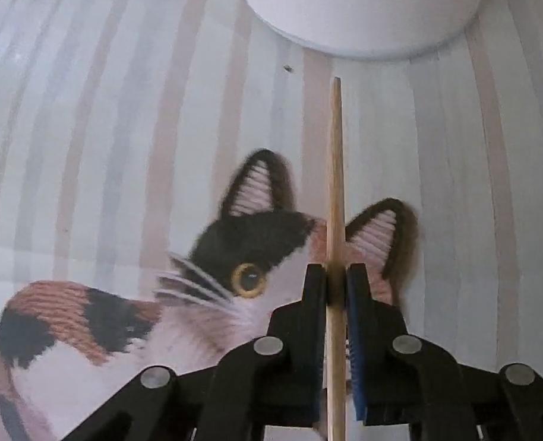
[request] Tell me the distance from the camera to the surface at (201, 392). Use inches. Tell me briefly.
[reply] Approximately 2.7 inches.
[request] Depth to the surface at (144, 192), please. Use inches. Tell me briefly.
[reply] The depth is 7.4 inches.
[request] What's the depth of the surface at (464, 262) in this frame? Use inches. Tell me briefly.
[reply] Roughly 6.2 inches.
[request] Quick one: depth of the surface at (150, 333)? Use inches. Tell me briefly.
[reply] It's about 6.9 inches away.
